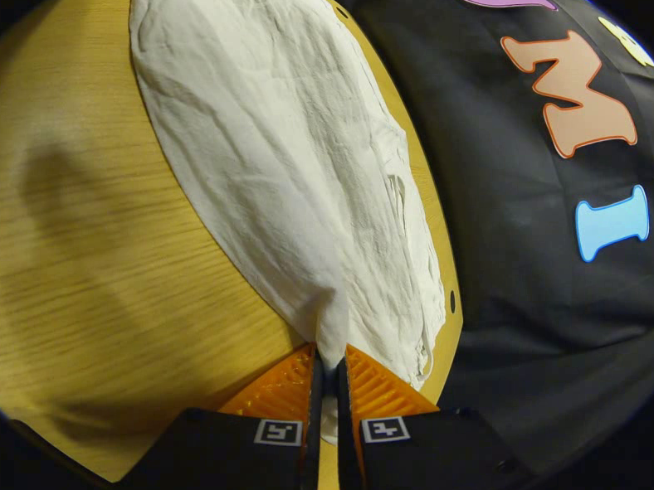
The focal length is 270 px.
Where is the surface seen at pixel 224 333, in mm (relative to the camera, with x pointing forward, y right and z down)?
(97, -41, 41)

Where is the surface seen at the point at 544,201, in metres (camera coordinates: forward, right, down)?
(0.482, 0.534, -0.112)

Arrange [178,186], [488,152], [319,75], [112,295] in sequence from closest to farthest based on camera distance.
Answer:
[112,295] < [178,186] < [319,75] < [488,152]

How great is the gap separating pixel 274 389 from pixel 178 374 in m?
0.04

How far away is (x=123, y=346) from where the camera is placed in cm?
6.2

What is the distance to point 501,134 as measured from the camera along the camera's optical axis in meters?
0.49

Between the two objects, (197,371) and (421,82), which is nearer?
(197,371)

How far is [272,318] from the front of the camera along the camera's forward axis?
0.12 meters

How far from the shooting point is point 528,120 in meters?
0.43

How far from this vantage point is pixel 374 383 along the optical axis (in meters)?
0.10

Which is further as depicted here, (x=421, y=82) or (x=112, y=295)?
(x=421, y=82)

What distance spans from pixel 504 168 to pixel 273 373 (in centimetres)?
67.1

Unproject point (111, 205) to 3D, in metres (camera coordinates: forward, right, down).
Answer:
(0.066, -0.071, -0.014)

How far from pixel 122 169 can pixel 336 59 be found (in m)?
0.18

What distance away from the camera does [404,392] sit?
0.284ft

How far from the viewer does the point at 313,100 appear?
0.524 feet

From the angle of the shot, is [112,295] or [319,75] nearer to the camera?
[112,295]

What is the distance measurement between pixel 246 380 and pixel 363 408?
0.169 ft

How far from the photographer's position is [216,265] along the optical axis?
0.10 meters

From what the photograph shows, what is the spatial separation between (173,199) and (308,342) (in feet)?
0.33

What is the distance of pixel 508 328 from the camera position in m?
0.63

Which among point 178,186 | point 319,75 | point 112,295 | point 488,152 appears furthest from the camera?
point 488,152

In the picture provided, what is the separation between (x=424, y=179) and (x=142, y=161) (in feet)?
1.72
